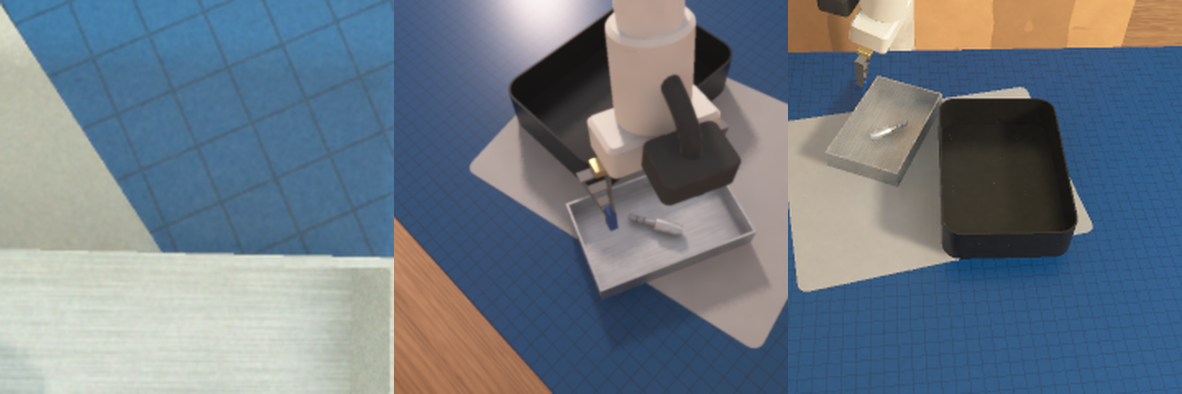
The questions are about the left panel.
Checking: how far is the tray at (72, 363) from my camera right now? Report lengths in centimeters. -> Looks like 18.7 centimeters.
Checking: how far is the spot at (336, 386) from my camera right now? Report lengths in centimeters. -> Approximately 19.7 centimeters.
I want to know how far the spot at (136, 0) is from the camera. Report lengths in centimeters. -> Somewhere near 20.0 centimeters.
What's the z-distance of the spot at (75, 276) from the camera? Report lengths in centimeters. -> Its depth is about 18.8 centimeters.
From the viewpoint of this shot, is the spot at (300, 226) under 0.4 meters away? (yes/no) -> Yes
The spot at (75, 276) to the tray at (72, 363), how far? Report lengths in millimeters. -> roughly 21 millimeters
